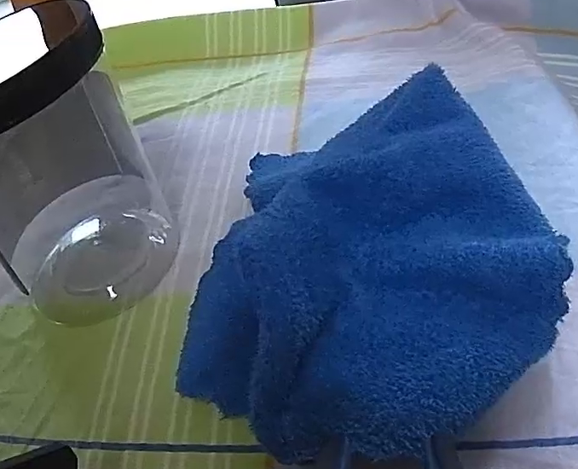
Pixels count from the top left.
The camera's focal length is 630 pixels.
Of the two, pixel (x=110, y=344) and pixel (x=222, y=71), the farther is pixel (x=222, y=71).
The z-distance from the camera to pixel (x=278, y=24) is 0.45 m.
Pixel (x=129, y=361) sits 0.27 m from the camera.
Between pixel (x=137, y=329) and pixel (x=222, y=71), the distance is 0.22 m.
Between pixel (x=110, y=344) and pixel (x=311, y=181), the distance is 0.12 m.
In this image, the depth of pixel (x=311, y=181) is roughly 0.23 m.
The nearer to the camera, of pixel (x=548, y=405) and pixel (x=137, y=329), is pixel (x=548, y=405).
